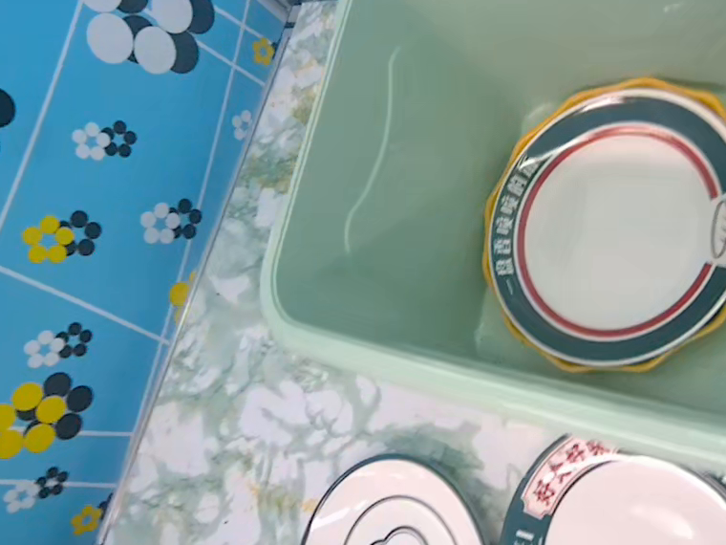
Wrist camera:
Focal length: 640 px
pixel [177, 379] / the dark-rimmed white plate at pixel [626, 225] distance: 50.0 cm
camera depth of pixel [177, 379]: 72.0 cm
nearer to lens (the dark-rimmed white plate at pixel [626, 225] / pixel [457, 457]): the dark-rimmed white plate at pixel [626, 225]
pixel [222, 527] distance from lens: 61.4 cm
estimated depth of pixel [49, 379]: 74.2 cm
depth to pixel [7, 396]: 71.9 cm
